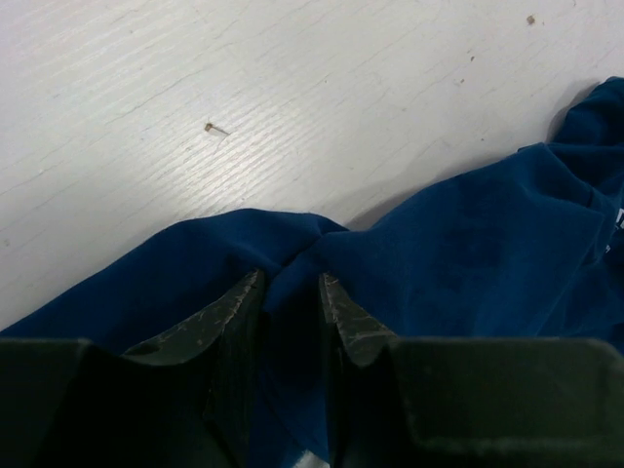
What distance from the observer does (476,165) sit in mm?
215

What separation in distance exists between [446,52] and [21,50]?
0.630ft

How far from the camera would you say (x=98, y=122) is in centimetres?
14.2

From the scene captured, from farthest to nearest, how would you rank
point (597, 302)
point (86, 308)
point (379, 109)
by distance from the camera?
point (597, 302) > point (379, 109) > point (86, 308)

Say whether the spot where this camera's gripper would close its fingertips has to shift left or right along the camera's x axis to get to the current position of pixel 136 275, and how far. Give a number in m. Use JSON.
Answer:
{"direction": "left", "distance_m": 0.057}

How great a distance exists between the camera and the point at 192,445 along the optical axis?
0.07m

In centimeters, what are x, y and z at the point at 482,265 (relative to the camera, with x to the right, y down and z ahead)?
(7.1, 1.1, 15.3)

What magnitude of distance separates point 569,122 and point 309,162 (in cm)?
17.2

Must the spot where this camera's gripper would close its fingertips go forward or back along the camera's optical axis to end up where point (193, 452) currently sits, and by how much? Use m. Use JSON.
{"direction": "back", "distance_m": 0.080}

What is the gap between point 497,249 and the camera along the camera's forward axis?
154 mm

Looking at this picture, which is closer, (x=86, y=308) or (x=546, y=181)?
(x=86, y=308)

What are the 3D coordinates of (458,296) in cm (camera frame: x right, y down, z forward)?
(6.0, 2.3, 14.9)

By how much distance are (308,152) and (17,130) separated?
11.1 cm

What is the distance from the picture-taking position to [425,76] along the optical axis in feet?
0.65

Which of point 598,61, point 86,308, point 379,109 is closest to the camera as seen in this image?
point 86,308

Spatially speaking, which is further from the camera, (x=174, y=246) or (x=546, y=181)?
(x=546, y=181)

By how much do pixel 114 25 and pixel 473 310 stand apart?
175 millimetres

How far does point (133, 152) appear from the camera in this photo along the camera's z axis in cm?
14.7

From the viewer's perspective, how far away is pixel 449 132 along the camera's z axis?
0.678 ft

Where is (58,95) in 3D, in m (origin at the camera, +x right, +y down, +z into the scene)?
(-0.089, -0.052, 0.137)

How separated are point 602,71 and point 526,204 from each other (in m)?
0.18

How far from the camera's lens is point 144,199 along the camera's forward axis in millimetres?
149

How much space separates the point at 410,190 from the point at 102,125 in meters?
0.14

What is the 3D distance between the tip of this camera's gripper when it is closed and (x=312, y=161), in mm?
59

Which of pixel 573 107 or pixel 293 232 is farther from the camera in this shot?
pixel 573 107

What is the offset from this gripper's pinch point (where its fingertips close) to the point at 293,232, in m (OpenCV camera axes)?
(0.001, -0.019, 0.003)

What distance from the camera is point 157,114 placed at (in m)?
0.15
